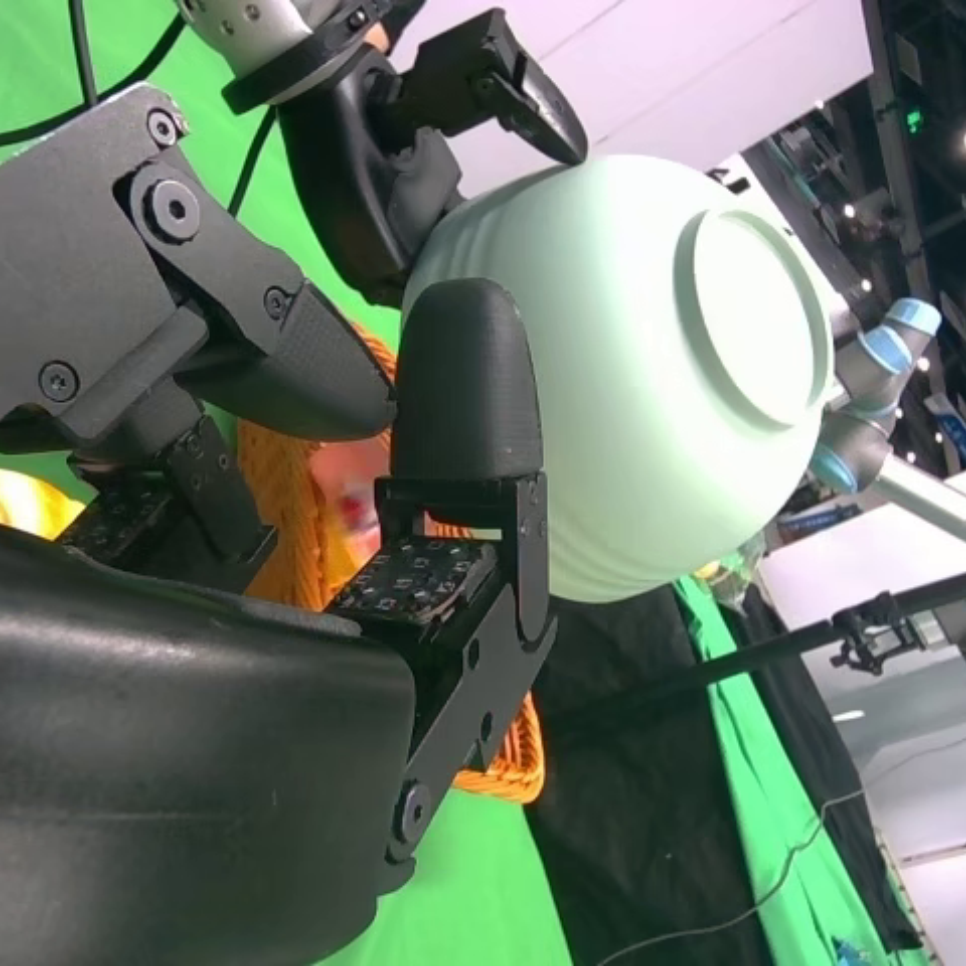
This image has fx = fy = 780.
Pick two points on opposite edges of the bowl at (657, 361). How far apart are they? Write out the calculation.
Real span ≈ 16.1 cm
Opposite edges: (549, 172), (742, 539)
Span in pixels = √((742 - 549)² + (539 - 172)²) = 415 px
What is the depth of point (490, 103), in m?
0.29
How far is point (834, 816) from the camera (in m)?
1.02
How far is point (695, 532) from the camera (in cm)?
29.4
